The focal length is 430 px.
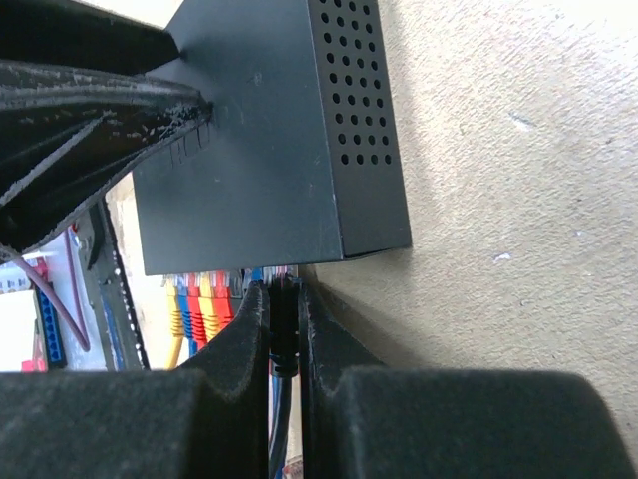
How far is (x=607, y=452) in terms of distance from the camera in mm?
31

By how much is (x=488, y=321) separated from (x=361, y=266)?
0.042m

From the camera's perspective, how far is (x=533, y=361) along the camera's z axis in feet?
0.311

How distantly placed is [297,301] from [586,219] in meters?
0.073

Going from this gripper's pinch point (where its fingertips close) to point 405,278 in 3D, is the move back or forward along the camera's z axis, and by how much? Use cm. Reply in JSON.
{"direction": "back", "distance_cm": 2.8}

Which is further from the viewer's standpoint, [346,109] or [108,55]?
[108,55]

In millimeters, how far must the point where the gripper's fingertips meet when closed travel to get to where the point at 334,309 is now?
17

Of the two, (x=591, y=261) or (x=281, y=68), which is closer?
(x=591, y=261)

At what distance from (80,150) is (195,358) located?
86 millimetres

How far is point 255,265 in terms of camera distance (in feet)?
0.434

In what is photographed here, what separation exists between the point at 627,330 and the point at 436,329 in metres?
0.042

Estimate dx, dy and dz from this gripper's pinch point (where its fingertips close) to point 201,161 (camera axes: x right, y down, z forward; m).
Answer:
(-0.031, -0.056, 0.007)

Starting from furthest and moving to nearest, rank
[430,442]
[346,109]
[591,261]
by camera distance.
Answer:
1. [346,109]
2. [591,261]
3. [430,442]

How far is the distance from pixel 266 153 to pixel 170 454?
0.100m

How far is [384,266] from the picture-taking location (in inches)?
4.92

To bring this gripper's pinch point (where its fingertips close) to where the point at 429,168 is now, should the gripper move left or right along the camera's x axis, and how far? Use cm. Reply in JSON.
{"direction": "right", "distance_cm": 3.9}

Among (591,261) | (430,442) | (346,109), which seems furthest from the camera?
(346,109)

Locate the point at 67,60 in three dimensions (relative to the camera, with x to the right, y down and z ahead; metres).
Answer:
(-0.083, -0.059, 0.137)

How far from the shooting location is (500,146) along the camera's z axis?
95 mm

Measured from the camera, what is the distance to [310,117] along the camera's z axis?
105 mm

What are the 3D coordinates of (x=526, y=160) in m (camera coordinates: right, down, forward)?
(0.043, -0.016, 0.091)

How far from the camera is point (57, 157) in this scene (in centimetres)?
12.4

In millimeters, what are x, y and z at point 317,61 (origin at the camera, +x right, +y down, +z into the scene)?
(-1, -42, 102)

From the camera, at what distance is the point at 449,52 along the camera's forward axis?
0.103 m

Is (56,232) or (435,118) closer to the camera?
(435,118)

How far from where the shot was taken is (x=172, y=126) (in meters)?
0.143
